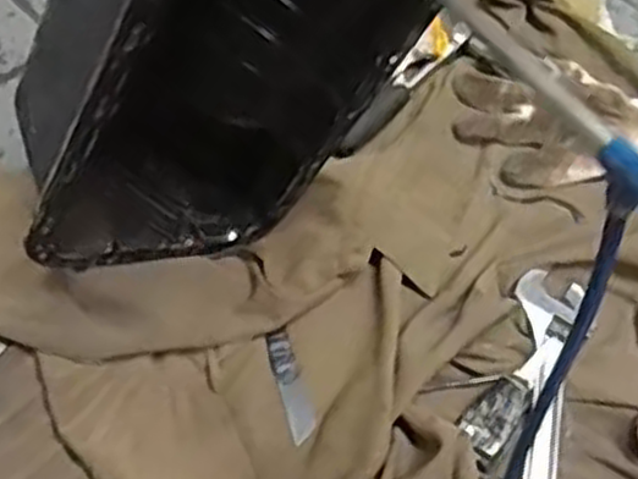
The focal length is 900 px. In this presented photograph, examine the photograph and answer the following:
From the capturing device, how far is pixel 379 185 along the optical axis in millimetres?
769

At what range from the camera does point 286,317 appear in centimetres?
71.8

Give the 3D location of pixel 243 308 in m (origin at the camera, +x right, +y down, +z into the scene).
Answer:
(-0.059, 0.054, 0.711)

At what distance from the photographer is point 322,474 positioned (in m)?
0.653

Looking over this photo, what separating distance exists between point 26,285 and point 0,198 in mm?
96

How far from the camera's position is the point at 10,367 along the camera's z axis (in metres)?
0.697

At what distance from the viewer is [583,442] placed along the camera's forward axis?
25.55 inches

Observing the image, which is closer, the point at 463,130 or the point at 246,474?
the point at 246,474

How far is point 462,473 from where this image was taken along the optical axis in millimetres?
634

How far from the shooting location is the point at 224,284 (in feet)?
2.342

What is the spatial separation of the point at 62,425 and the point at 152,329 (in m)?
0.095

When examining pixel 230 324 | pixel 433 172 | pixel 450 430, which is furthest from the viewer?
pixel 433 172

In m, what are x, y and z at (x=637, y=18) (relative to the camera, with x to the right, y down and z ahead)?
(0.319, -0.221, 0.894)

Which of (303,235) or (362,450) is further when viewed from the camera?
(303,235)

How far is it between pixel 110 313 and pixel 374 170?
0.250 metres

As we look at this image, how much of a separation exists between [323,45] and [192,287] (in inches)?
8.62

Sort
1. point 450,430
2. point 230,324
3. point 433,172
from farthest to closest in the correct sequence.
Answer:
point 433,172 > point 230,324 > point 450,430

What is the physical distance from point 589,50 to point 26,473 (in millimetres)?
601

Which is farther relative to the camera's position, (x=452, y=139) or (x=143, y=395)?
(x=452, y=139)

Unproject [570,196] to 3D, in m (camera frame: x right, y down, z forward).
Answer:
(0.220, -0.038, 0.783)

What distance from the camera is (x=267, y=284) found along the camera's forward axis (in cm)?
71.2

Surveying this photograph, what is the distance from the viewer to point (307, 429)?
2.245 ft

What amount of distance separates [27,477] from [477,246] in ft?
1.288
